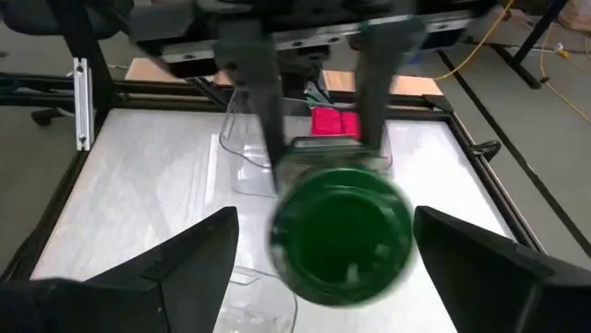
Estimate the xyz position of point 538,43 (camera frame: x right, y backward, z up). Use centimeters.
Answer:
(255.5, -320.3, 135.1)

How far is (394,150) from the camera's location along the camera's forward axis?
0.621 m

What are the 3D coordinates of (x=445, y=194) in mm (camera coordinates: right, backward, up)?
(269, -559, -49)

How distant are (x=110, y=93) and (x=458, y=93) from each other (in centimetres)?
254.0

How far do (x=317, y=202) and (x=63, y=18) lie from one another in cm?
56.0

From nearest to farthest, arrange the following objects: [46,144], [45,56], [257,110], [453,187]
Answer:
[257,110] < [453,187] < [46,144] < [45,56]

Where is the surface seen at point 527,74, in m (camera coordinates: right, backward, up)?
(2.091, -2.748, 0.869)

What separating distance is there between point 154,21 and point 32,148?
1.826m

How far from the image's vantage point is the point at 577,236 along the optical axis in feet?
5.324

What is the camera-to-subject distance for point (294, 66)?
538mm

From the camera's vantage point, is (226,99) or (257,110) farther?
(226,99)

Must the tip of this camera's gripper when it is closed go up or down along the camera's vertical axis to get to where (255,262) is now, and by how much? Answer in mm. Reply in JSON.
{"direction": "down", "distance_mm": 113}

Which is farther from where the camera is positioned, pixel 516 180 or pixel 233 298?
pixel 516 180

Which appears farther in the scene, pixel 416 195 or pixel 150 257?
pixel 416 195

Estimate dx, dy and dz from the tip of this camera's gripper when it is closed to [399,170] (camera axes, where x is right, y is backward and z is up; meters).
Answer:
(0.180, -0.474, 0.015)

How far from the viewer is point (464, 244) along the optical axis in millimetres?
78

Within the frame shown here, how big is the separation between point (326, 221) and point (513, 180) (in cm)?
220.0

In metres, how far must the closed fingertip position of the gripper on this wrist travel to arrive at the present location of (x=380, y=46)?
0.088

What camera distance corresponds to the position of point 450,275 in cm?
8.5

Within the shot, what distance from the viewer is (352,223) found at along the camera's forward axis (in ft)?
0.324

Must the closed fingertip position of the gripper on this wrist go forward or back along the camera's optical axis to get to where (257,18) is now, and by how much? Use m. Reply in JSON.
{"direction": "forward", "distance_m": 0.036}

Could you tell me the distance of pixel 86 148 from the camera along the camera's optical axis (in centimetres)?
50.9

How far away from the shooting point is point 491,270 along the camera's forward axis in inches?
2.72

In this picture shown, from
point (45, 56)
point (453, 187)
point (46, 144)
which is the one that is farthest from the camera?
point (45, 56)

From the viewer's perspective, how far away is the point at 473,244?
0.248 feet

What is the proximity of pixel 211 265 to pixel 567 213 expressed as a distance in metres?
2.280

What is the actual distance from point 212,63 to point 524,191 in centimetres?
216.3
